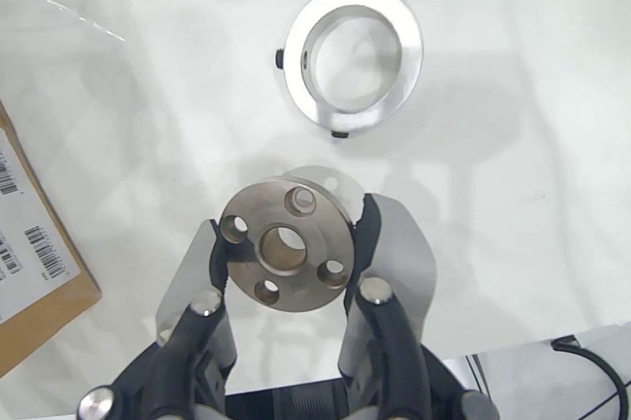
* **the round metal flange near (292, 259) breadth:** 4 cm.
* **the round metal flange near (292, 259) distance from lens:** 12 cm.
